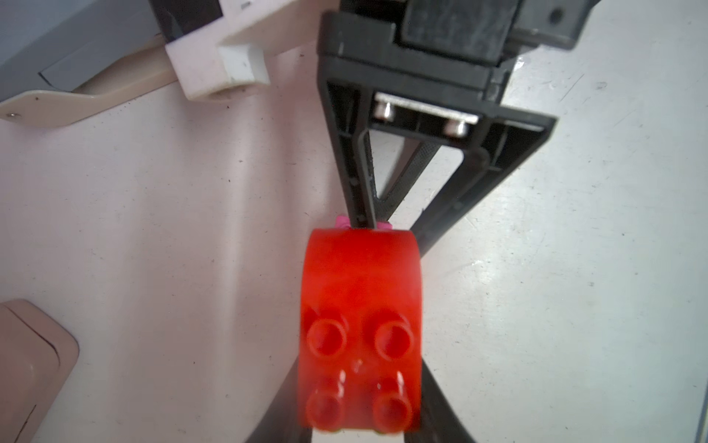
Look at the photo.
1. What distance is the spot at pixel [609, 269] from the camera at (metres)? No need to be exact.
approximately 0.17m
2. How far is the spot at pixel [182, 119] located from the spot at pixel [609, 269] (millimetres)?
approximately 310mm
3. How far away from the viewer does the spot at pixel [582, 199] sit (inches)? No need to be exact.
approximately 6in
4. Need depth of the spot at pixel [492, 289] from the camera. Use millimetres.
approximately 171mm
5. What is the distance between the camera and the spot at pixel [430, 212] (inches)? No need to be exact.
approximately 4in
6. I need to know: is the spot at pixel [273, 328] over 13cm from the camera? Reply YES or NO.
YES
